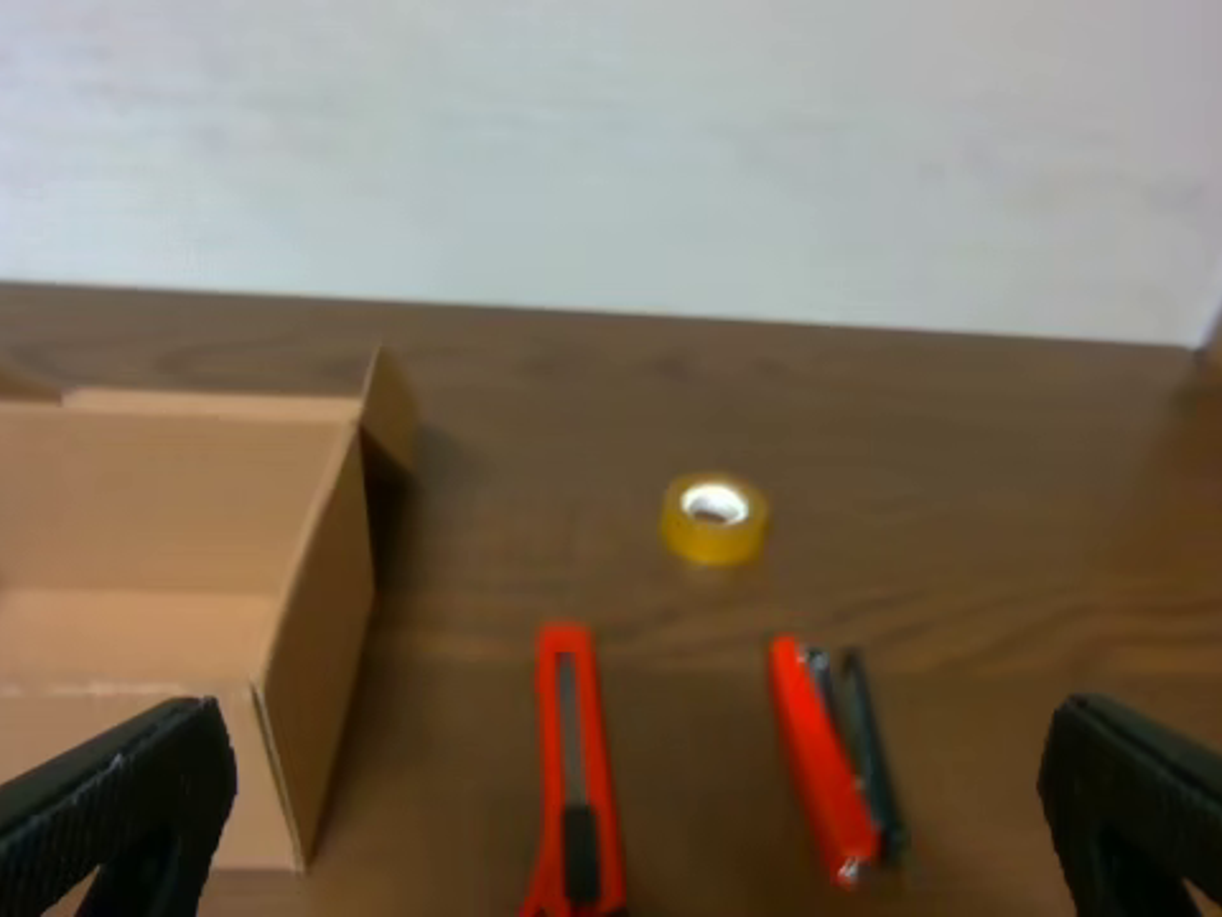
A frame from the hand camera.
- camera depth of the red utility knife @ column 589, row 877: 28 centimeters
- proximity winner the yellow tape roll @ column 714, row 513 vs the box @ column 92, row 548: the box
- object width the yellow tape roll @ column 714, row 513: 5 centimeters
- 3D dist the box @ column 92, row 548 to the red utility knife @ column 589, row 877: 26 centimeters
